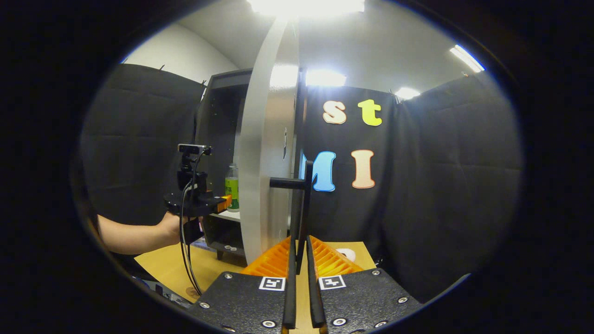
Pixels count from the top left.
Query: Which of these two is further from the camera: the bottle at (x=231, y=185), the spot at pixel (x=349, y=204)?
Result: spot at pixel (x=349, y=204)
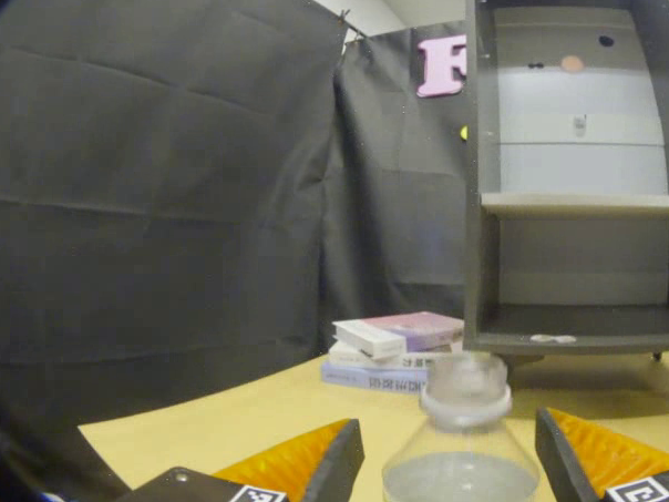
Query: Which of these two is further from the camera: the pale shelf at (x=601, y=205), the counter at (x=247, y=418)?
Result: counter
